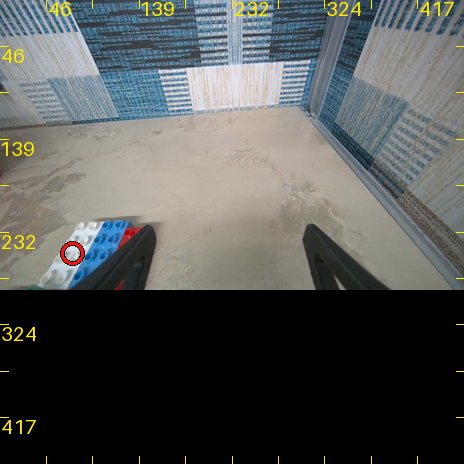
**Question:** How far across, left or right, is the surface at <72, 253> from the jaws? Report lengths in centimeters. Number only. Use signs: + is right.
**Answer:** -18.1

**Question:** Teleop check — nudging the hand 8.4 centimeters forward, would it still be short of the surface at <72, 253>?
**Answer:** no

